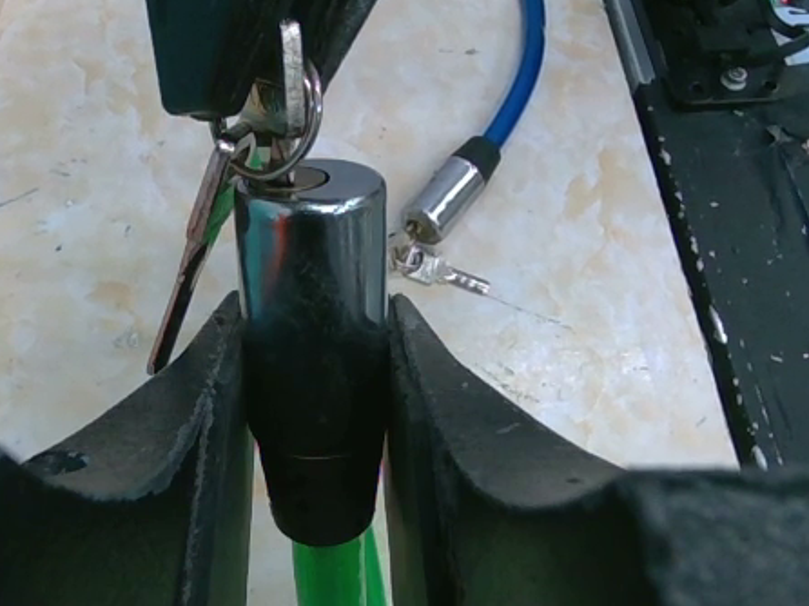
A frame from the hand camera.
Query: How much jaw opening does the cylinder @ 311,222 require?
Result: 2.0 centimetres.
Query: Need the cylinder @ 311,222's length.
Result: 5.8 centimetres.
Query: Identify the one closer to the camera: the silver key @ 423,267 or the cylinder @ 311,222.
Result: The cylinder.
